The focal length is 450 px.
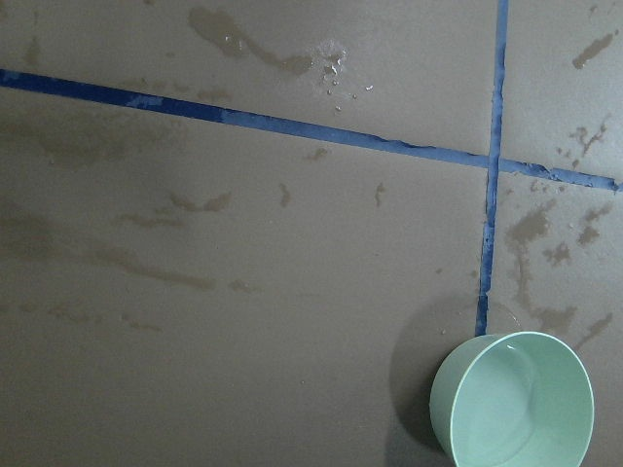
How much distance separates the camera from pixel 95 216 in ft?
0.90

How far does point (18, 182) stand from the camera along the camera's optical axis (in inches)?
10.29

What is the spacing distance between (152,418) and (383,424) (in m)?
0.16

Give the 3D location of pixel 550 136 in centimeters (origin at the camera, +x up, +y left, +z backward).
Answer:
(8.2, -19.6, -37.2)

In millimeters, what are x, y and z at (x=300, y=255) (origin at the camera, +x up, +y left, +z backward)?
(-13, 8, -310)

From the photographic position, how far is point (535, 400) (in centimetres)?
35.1

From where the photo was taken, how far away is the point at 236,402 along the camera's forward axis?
29.6cm

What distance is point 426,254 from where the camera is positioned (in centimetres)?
33.8

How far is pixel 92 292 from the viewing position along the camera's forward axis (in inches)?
10.70

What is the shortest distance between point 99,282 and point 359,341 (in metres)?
0.17

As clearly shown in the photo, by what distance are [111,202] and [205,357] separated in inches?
4.45

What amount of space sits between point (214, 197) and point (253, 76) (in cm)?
8.6

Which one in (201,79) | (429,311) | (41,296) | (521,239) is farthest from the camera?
(521,239)

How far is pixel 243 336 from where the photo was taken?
29.8cm

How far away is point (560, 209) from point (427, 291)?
14.0 centimetres

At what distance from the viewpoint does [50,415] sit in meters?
0.26

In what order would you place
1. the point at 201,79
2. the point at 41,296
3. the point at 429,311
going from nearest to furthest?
the point at 41,296, the point at 201,79, the point at 429,311

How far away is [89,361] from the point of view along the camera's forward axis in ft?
0.89

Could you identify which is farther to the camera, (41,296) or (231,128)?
(231,128)

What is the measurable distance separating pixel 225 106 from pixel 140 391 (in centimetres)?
18.8

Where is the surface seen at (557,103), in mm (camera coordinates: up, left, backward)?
(110, -204, -375)

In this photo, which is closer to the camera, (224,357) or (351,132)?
(224,357)

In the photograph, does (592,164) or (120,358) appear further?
(592,164)
